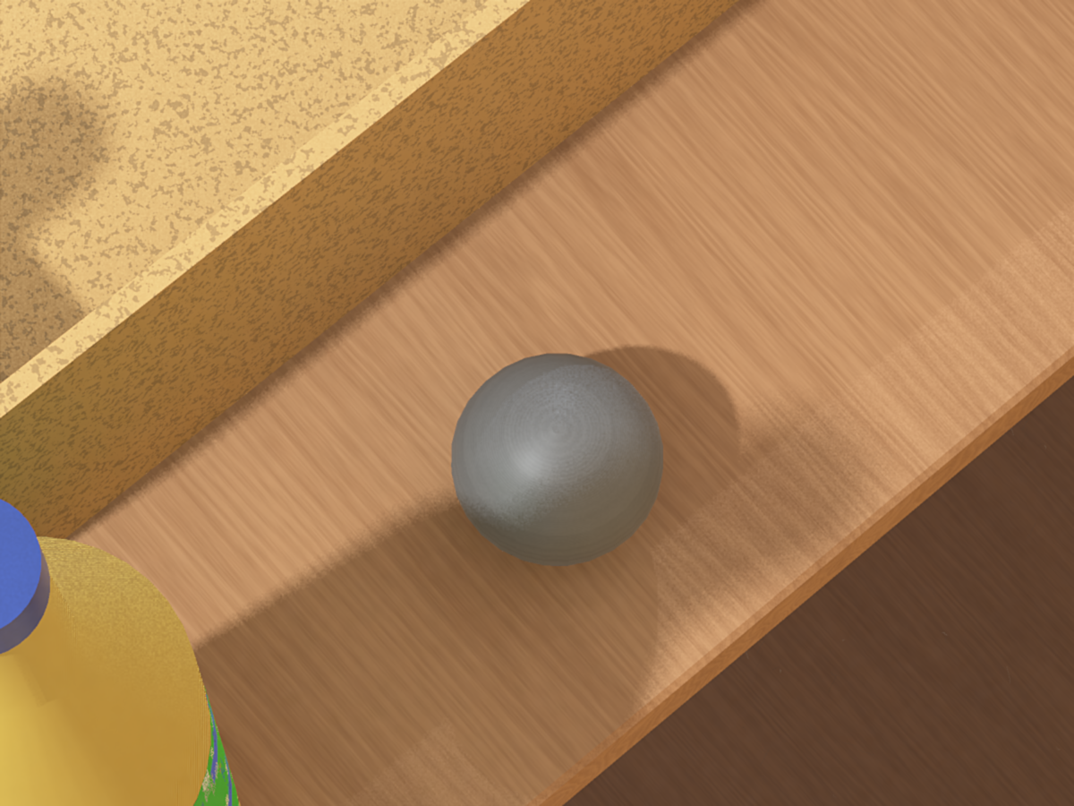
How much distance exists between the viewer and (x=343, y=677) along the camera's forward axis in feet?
3.764

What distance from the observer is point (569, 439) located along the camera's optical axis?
110.8 centimetres

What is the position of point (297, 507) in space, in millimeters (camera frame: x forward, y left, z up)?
(1161, 65, -28)

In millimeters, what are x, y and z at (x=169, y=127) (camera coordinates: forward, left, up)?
(1191, 103, 77)

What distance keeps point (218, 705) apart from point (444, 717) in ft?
0.199

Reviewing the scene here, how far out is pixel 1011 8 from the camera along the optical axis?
1206mm

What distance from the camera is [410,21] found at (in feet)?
3.940

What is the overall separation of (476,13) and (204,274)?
0.312ft

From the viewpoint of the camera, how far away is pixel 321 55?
1.198 metres

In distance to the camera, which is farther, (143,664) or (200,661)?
(200,661)

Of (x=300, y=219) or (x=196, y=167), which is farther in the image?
(x=196, y=167)

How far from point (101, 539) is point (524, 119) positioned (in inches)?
6.37

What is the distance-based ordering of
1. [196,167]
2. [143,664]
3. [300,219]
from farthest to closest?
[196,167] → [300,219] → [143,664]

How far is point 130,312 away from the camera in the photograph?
105.1 centimetres

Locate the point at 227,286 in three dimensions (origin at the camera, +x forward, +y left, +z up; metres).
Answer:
(1.087, 0.079, 0.030)

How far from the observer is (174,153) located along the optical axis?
118.9cm

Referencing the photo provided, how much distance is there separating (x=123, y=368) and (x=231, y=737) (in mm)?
119

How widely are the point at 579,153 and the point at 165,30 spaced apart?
122 millimetres

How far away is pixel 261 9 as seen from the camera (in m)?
1.202

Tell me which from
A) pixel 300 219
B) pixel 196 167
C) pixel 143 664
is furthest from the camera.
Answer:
pixel 196 167

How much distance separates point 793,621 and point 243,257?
76.5 cm

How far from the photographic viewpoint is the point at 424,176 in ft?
3.708

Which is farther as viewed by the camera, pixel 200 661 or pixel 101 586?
pixel 200 661
